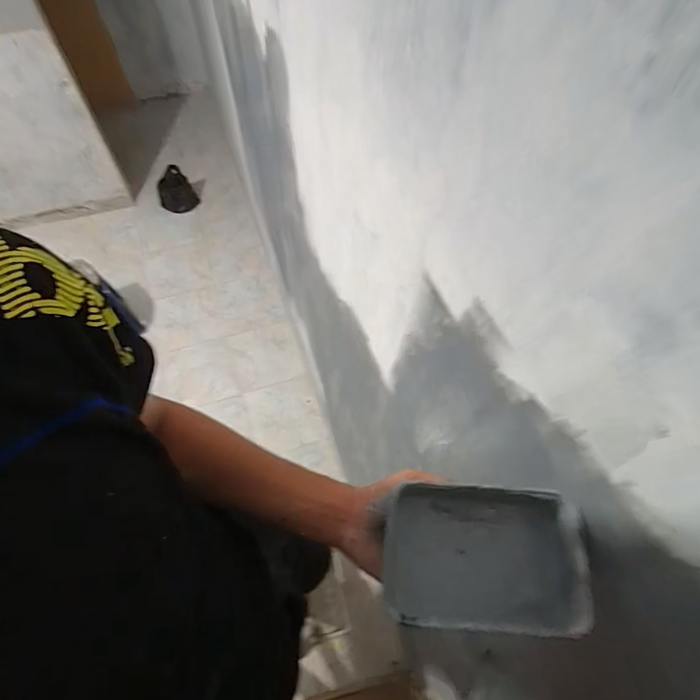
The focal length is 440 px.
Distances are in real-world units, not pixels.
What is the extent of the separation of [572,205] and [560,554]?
0.994 feet

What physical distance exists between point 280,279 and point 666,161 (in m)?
1.83

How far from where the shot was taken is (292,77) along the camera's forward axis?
1089mm

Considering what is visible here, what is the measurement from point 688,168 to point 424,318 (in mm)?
414

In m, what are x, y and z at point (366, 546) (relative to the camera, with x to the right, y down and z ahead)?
(0.016, 0.188, 0.424)

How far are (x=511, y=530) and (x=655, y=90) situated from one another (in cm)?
36.2

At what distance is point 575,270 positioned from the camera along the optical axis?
0.33 m

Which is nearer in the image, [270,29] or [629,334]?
[629,334]

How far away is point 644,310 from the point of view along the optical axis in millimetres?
279

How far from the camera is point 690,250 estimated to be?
241mm

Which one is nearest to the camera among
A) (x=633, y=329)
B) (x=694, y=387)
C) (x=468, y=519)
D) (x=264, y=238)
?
(x=694, y=387)

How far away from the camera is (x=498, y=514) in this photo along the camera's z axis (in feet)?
1.42

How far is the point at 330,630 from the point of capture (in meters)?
1.31

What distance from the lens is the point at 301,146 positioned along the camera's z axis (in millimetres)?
1272

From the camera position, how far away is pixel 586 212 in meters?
0.30

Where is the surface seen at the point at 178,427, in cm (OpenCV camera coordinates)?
(-17.7, 8.0, 45.4)

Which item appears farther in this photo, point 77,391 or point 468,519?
point 468,519

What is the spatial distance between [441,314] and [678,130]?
14.30 inches

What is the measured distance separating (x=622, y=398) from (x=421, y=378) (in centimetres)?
39.7

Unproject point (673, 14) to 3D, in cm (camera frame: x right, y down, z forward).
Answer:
(15.8, -16.4, 21.6)

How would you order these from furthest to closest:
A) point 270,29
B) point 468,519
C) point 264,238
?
1. point 264,238
2. point 270,29
3. point 468,519

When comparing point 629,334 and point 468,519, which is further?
point 468,519

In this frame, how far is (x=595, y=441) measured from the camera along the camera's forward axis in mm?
359
